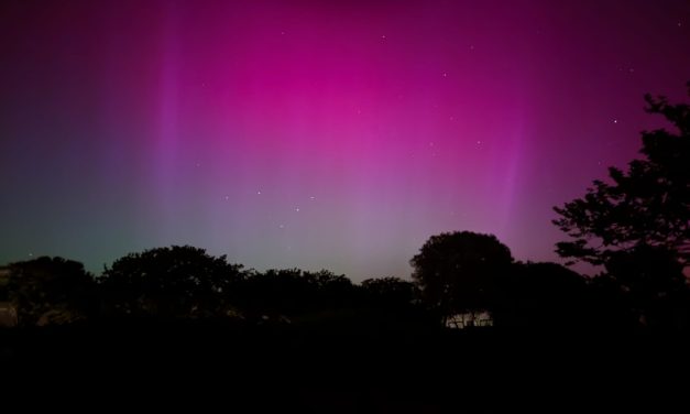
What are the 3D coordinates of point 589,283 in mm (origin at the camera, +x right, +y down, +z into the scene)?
(10844, 3395, 20203)

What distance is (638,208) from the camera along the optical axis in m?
19.8

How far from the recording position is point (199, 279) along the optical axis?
41750 mm

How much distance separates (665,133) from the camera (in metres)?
19.6

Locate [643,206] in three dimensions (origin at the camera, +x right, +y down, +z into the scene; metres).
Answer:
(12.93, -0.02, 19.73)

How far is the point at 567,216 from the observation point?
21.5 metres

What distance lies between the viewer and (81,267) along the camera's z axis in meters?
35.4

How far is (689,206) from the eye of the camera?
18672 millimetres

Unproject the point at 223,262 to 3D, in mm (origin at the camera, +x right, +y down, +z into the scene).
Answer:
(-11785, 5411, 44312)

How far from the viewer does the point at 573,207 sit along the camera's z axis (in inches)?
840

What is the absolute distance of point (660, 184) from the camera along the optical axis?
19.3 meters

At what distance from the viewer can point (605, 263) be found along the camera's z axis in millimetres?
19922

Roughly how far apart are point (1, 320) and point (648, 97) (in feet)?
143

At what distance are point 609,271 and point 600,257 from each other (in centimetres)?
137
